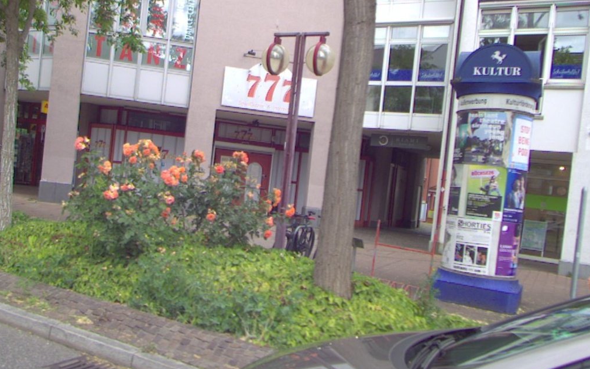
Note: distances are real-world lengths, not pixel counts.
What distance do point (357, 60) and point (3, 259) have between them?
184 inches

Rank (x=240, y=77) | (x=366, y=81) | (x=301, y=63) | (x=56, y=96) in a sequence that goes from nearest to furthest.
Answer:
(x=366, y=81) < (x=301, y=63) < (x=56, y=96) < (x=240, y=77)

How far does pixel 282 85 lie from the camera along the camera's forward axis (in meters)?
18.4

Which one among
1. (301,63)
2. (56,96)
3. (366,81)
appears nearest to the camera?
(366,81)

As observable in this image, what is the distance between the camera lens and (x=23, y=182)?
22.0 metres

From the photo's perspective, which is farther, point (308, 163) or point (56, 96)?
point (308, 163)

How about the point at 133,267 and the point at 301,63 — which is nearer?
the point at 133,267

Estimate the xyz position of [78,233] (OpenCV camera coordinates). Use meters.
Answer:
(-2.94, 0.63, 7.56)

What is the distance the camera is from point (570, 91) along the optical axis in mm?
15426

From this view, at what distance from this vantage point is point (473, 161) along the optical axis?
9.85m

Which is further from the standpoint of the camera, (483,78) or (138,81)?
(138,81)

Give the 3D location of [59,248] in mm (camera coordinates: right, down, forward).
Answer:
(-2903, 762, 6854)

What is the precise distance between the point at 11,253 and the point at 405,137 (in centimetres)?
1434

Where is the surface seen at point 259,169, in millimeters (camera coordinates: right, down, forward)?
(-1386, -542, 21485)

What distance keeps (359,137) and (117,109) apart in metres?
15.7

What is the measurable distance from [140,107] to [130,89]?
185 centimetres

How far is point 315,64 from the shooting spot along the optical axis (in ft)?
30.8

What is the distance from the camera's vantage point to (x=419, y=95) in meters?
22.5

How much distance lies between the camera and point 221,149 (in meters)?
21.0

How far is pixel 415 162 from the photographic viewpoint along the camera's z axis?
27.7m

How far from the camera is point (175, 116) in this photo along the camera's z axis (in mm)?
20541

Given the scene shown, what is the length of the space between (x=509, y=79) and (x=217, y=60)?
10.3m

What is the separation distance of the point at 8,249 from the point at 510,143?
7664 mm
